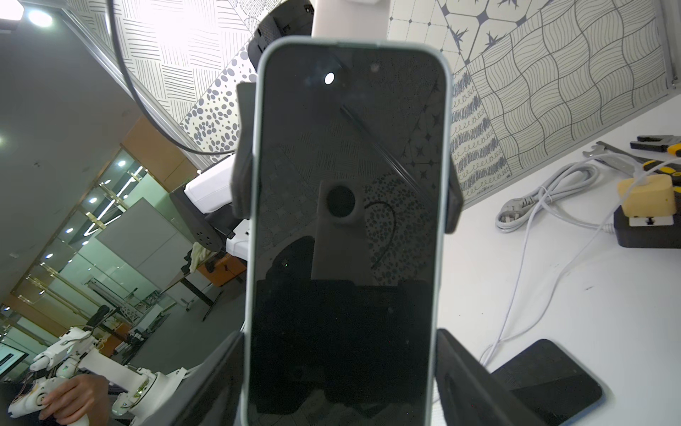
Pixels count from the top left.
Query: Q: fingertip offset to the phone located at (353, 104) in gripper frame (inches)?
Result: 0.2in right / 3.2in up / 1.1in forward.
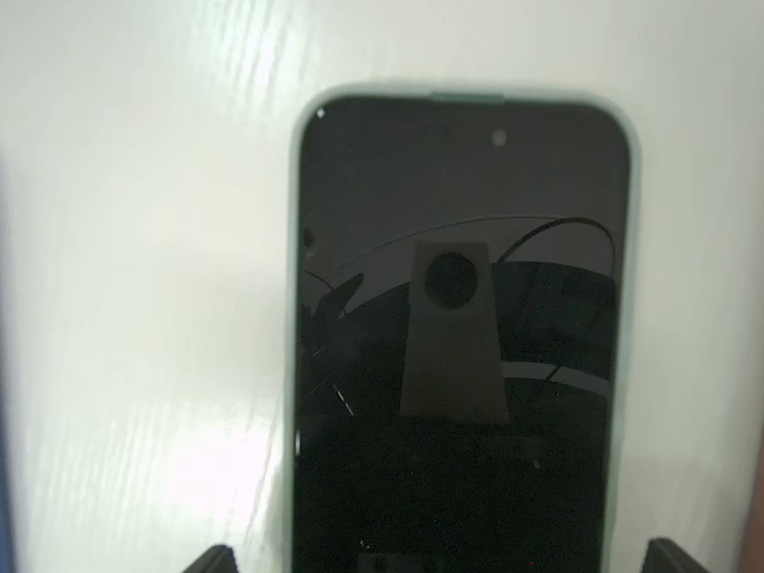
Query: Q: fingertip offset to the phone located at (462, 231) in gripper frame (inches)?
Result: 0.2in right / 2.4in up / 1.2in forward.
